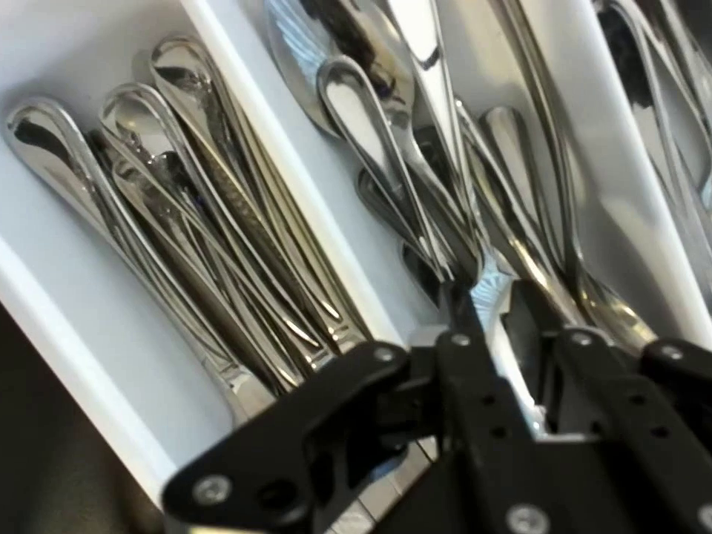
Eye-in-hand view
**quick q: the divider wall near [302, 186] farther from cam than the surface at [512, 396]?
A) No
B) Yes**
B) Yes

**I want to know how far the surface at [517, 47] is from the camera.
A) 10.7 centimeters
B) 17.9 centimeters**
B) 17.9 centimeters

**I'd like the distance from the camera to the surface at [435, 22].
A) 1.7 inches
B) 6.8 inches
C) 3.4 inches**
B) 6.8 inches

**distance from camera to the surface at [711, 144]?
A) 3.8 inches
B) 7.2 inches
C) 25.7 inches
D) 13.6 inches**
B) 7.2 inches

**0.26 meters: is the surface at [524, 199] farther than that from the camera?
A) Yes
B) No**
B) No

